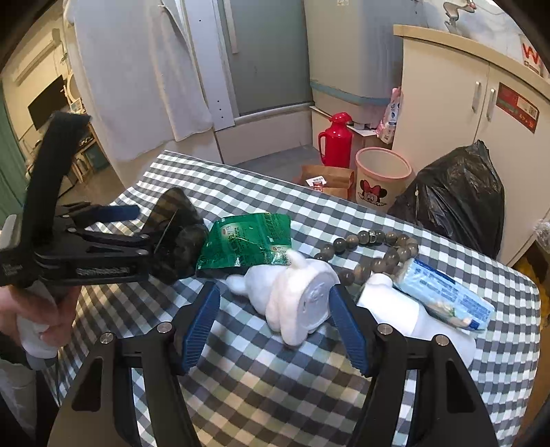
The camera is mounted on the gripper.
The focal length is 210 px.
deeper of pixel [426, 90] and pixel [245, 238]: pixel [426, 90]
deeper of pixel [255, 218] and pixel [334, 176]: pixel [334, 176]
deeper of pixel [328, 319] and pixel [428, 131]: pixel [428, 131]
